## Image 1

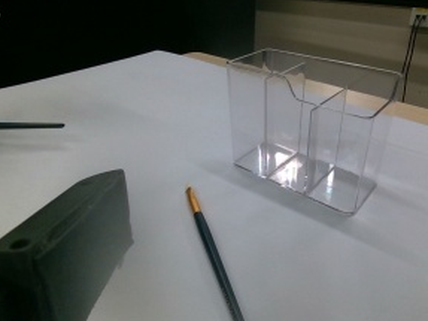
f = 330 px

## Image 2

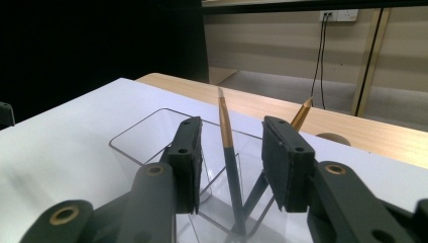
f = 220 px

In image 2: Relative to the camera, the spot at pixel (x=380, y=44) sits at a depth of 108.8 centimetres.
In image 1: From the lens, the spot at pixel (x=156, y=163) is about 33.5 centimetres away.
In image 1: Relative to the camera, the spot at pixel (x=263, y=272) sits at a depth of 20.9 centimetres.
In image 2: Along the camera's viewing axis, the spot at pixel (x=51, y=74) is 112.7 centimetres out.
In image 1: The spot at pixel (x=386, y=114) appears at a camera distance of 21.6 centimetres.
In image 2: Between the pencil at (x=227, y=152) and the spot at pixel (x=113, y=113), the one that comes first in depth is the pencil at (x=227, y=152).
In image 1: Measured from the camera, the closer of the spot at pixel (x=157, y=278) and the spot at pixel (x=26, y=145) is the spot at pixel (x=157, y=278).
